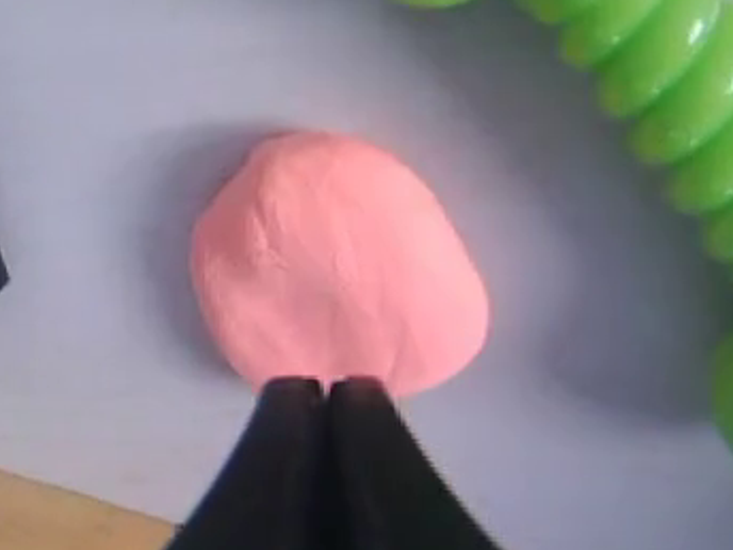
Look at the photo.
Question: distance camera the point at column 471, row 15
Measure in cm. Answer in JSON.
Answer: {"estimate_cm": 17.5}

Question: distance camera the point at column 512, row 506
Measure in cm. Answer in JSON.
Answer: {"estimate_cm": 21.3}

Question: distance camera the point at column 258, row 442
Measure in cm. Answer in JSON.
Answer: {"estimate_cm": 10.1}

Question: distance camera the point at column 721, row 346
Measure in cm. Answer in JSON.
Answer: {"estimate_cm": 19.0}

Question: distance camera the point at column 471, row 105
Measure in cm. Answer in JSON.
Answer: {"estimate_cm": 18.1}

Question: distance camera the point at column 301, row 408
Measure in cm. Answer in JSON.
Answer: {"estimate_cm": 10.8}

